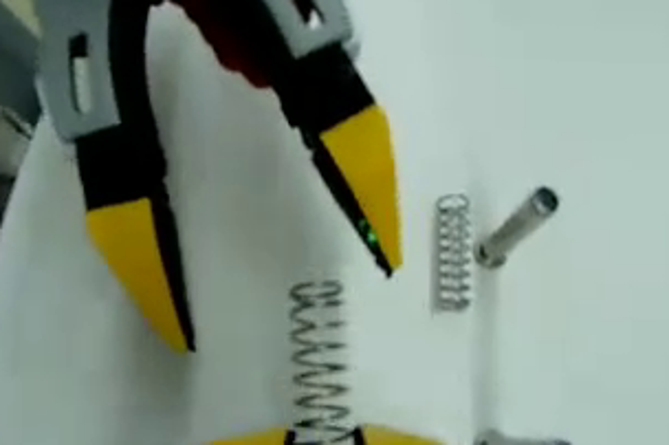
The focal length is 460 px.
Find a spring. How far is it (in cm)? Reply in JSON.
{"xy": [454, 272], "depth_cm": 20.2}
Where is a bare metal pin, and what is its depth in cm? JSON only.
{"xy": [542, 203], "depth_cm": 15.6}
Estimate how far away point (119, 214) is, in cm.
12.0
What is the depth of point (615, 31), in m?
0.300
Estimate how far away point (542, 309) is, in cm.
19.9
